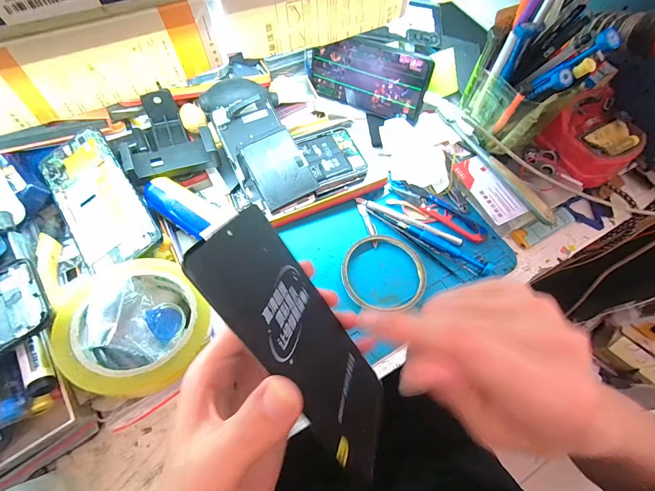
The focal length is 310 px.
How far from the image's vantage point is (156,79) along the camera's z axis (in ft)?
0.701

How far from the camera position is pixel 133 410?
0.236 m

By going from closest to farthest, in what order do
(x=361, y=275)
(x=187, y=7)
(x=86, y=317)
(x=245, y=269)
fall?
1. (x=245, y=269)
2. (x=187, y=7)
3. (x=86, y=317)
4. (x=361, y=275)

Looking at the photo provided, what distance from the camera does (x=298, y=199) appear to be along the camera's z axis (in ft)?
1.095

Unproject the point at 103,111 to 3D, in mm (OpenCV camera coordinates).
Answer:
(-241, -145, 331)

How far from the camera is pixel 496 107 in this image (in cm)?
32.2

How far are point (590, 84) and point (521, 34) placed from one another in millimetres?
157

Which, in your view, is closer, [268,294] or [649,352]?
[268,294]

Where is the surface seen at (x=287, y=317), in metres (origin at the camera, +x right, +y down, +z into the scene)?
(-0.021, 0.037, 0.159)

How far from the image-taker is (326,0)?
232mm

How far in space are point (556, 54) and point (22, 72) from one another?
1.338ft

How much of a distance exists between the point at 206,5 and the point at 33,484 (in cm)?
32.8

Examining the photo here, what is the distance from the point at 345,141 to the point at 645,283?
0.739 m

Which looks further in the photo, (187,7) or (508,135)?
(508,135)

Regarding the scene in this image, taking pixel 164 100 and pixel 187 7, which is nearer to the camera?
pixel 187 7

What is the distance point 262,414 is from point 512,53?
0.358 metres

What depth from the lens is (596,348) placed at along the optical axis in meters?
1.077

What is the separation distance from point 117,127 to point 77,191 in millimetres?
105

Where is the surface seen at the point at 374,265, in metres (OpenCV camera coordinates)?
(0.050, 0.021, 0.326)

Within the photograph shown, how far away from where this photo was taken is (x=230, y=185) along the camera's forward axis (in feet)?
1.102

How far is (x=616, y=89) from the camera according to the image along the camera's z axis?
0.361m

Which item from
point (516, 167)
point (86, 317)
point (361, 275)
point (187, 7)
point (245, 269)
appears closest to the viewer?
point (245, 269)

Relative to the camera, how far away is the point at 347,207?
0.352 m
